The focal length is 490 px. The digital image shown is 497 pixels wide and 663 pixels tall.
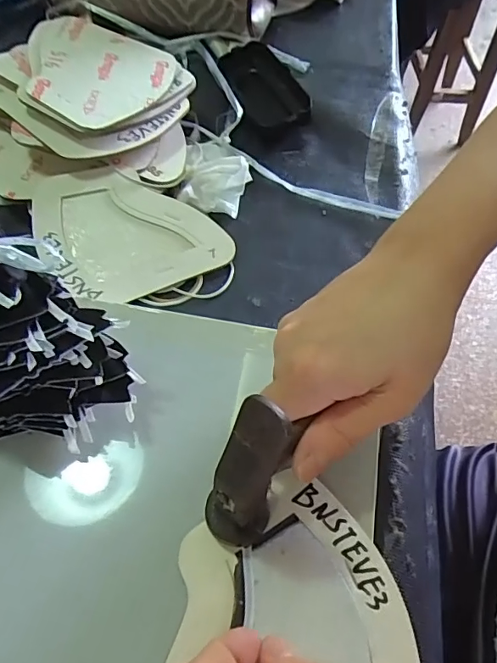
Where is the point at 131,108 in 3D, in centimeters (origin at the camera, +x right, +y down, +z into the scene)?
(-8.8, -16.9, 37.1)

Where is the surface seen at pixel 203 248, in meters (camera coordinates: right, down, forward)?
(-0.032, -0.060, 0.354)

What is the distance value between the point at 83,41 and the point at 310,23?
0.860 ft

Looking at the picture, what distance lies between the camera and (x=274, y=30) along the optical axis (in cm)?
53.4

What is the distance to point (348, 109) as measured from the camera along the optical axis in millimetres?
459

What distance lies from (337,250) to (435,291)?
169 millimetres

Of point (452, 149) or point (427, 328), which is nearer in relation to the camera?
point (427, 328)

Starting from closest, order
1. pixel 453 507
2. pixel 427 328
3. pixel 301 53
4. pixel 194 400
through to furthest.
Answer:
pixel 427 328
pixel 194 400
pixel 453 507
pixel 301 53

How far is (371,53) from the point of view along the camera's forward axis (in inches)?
19.54

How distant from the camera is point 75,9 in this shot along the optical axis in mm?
497

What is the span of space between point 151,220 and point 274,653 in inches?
11.01

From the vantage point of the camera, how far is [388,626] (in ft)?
0.69

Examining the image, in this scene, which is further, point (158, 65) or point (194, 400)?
point (158, 65)

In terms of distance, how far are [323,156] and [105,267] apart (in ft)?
0.71

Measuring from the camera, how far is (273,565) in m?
0.23

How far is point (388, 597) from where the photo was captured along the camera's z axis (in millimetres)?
218

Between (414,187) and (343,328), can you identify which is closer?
(343,328)

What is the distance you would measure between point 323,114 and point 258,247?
17.3 centimetres

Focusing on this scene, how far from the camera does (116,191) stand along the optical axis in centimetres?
36.7

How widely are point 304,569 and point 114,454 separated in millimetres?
111

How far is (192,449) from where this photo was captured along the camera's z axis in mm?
260

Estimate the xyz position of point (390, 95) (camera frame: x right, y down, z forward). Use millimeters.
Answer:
(137, -229, 473)

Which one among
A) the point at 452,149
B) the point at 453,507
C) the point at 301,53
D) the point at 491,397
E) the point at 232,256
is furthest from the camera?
the point at 452,149
